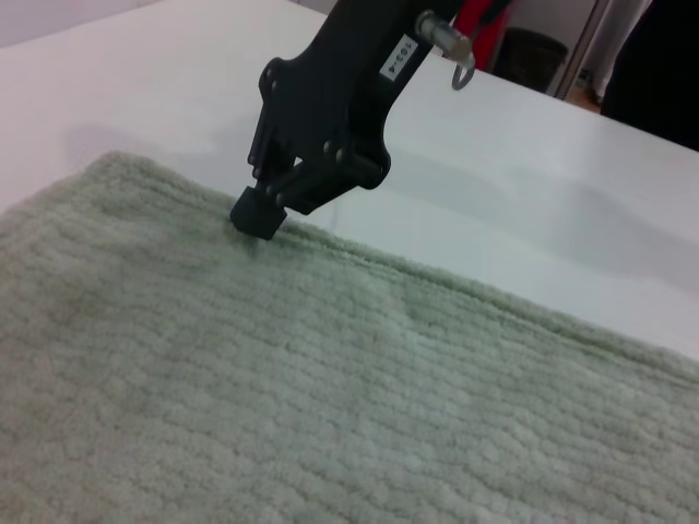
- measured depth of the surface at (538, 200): 435 mm.
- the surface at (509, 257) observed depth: 364 mm.
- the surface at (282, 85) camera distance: 279 mm.
